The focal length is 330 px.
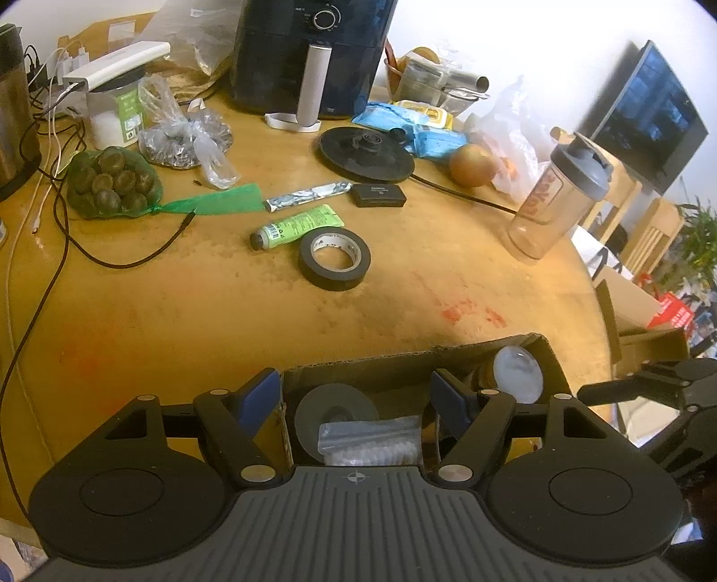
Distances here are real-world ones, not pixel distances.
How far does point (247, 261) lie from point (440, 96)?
17.64 inches

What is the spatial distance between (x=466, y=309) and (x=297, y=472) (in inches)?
11.24

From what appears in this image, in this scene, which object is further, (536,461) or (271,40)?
(271,40)

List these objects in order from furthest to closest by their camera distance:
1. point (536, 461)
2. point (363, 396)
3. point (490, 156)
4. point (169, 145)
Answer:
point (490, 156)
point (169, 145)
point (363, 396)
point (536, 461)

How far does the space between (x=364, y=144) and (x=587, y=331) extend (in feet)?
1.26

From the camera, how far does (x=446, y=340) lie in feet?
0.96

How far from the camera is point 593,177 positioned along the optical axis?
0.28 m

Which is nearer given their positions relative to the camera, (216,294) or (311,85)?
(216,294)

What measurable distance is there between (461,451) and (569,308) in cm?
38.8

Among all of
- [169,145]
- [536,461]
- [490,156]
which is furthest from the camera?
[490,156]

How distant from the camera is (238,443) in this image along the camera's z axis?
7.1cm

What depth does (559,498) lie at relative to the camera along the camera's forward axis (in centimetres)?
4.7

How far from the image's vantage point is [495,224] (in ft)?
1.34

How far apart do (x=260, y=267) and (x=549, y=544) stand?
28.3 centimetres

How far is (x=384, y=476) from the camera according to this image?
0.06 m

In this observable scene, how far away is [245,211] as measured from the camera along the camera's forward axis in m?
0.32

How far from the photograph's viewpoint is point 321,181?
0.37 meters

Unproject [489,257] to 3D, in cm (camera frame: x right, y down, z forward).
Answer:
(14.9, -5.3, 37.0)

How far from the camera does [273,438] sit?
8.20 inches

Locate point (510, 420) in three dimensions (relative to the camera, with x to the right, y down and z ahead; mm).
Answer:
(43, 35, 86)

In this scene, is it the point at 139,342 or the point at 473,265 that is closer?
the point at 139,342

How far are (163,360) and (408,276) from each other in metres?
0.23

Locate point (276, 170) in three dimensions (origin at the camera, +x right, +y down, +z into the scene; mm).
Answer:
(-103, -157, 366)
